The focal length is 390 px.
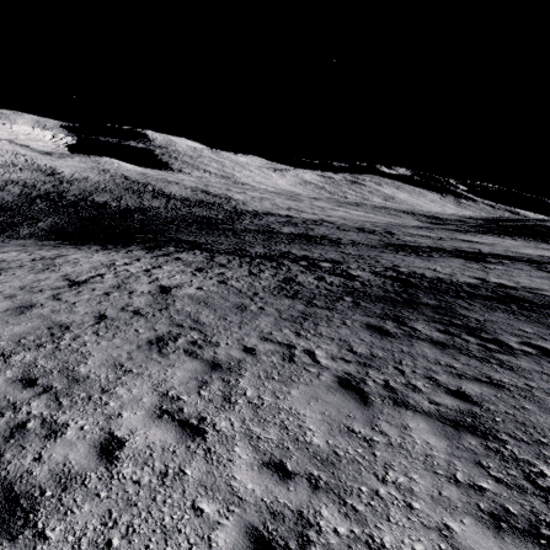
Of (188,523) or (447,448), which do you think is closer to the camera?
(188,523)

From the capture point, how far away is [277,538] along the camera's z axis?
3.77m

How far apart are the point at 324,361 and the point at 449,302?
27.4 feet

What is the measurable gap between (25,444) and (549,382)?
356 inches

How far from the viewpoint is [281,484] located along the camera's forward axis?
4511 millimetres

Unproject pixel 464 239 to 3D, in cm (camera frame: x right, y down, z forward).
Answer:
(2603, -500, 5469)

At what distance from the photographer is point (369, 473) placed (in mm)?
4863

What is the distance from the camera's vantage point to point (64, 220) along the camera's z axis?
5759cm

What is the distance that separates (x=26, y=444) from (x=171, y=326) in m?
5.26

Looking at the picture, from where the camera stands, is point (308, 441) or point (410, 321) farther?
point (410, 321)

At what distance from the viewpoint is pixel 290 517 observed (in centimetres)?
404

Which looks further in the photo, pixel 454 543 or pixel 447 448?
pixel 447 448

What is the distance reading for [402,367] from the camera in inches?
332

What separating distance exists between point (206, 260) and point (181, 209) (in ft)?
172

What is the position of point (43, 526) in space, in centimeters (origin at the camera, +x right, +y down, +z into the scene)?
(-205, 221, 356)

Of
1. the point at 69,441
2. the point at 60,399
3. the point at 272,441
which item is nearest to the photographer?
the point at 69,441

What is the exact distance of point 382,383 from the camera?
24.7ft

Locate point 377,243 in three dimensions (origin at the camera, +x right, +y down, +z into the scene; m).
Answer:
(10.50, -3.36, 40.74)

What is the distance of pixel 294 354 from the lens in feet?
28.3

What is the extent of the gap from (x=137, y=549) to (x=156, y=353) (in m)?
4.67

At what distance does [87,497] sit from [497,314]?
42.9ft

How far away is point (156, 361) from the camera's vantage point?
7.53 meters

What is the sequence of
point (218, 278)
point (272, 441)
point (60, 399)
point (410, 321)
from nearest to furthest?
point (272, 441) < point (60, 399) < point (410, 321) < point (218, 278)
